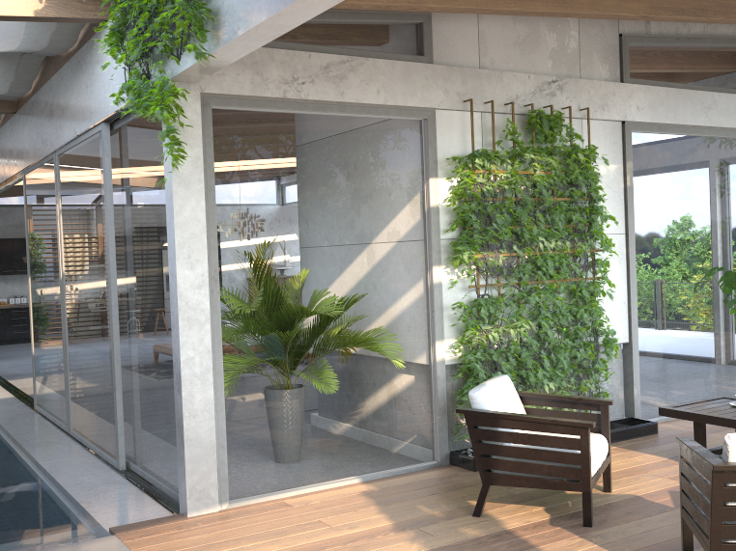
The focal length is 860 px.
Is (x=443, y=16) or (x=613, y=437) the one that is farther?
(x=613, y=437)

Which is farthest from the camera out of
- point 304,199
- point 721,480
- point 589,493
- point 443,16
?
point 443,16

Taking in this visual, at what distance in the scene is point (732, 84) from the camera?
8.17 meters

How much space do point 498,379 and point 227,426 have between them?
1771mm

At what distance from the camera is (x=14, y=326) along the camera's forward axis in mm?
18473

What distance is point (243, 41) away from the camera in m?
4.40

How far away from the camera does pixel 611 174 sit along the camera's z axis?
7.30 meters

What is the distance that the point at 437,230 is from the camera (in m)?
6.33

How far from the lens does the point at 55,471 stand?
6807mm

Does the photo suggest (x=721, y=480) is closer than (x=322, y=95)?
Yes

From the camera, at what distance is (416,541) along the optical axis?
15.4ft

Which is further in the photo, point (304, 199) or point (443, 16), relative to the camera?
point (443, 16)

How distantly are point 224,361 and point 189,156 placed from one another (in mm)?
1360

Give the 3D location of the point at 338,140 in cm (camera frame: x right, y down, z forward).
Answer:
(-20, -94, 595)

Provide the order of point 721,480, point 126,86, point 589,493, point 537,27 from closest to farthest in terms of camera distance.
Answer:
point 721,480 < point 589,493 < point 126,86 < point 537,27

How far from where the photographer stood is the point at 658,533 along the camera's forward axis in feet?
15.4

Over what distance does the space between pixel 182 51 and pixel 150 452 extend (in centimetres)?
311

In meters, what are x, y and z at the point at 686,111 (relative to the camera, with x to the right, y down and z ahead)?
(2.88, -1.49, 7.74)

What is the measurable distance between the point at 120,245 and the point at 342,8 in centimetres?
263

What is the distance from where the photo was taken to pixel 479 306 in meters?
6.31

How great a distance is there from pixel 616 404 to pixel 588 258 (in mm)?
1376

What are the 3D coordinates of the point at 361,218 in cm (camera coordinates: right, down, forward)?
(-4, -40, 605)

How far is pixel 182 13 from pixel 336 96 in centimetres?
156
